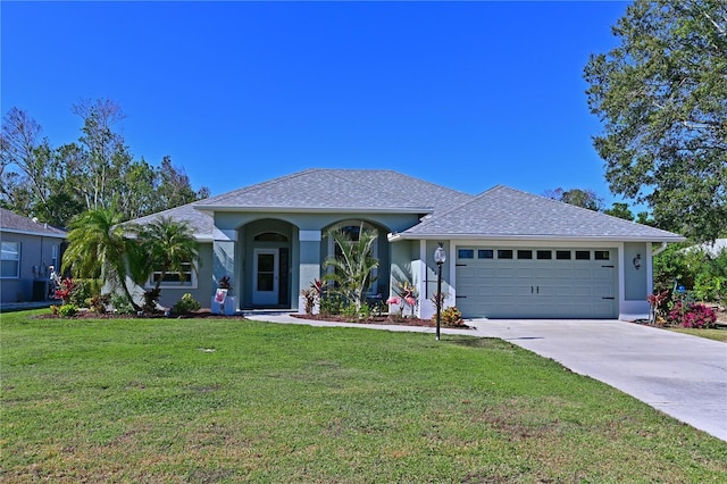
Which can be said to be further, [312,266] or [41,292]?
[41,292]

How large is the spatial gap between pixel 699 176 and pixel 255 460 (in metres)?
23.7

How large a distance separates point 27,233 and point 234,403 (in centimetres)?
2011

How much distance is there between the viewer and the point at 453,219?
1548 cm

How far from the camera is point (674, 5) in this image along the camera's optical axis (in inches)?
818

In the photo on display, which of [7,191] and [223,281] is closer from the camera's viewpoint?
[223,281]

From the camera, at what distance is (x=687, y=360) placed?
8797 millimetres

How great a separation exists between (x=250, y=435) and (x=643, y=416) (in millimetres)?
4133

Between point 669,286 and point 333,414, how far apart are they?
51.1 feet

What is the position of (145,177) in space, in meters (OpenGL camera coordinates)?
(-16.48, 4.86, -37.09)

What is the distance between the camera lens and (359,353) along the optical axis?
880 cm

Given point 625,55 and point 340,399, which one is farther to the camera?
point 625,55

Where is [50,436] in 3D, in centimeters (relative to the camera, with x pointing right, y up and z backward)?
(-275, -171, -430)

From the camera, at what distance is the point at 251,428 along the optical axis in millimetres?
4598

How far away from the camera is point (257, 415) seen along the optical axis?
16.4 feet

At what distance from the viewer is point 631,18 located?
22391 millimetres

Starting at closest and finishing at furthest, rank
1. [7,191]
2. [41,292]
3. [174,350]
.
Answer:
[174,350], [41,292], [7,191]

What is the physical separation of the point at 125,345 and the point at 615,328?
11937 mm

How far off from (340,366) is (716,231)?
2102cm

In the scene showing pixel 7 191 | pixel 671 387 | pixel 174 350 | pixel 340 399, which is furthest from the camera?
pixel 7 191

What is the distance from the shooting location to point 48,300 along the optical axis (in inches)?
851

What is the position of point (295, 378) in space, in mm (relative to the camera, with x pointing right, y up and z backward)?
(-930, -1884, -6738)

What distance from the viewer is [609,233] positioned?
15109 mm
